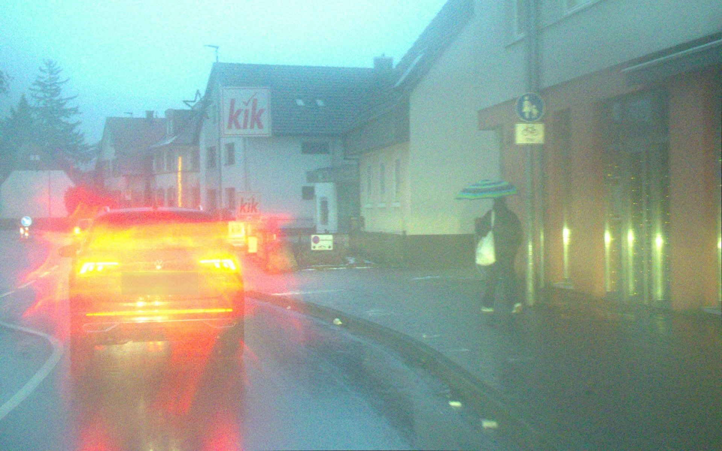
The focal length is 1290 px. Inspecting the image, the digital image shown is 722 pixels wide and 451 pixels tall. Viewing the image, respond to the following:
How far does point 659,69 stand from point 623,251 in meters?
3.90

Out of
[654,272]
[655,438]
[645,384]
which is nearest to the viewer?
[655,438]

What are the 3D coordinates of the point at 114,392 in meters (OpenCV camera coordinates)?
(-2.34, 1.64, 12.34)

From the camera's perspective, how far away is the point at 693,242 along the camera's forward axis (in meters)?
16.0

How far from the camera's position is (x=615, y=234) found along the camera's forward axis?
19.3 metres

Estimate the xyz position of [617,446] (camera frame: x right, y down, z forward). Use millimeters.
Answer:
(1473, 1279, 7340)

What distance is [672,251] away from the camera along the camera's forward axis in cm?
1726

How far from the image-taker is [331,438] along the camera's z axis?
8378mm

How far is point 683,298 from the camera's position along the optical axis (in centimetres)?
1631

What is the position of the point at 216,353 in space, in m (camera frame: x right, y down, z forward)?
(-1.39, 1.28, 12.55)

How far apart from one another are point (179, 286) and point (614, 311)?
876 cm

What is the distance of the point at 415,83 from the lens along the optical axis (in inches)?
1362

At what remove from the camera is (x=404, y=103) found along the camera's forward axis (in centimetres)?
3440

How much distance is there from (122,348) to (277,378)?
59.8 inches

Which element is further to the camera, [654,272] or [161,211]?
[654,272]

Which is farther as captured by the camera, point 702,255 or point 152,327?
point 702,255

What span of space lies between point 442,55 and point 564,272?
1451 centimetres

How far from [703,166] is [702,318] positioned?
1.83 m

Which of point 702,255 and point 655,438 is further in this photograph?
point 702,255

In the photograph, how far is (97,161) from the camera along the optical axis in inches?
493

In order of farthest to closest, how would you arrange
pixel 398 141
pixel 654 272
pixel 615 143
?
pixel 398 141, pixel 615 143, pixel 654 272

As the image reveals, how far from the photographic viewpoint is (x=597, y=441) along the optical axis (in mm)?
7613

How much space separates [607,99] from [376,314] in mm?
4889
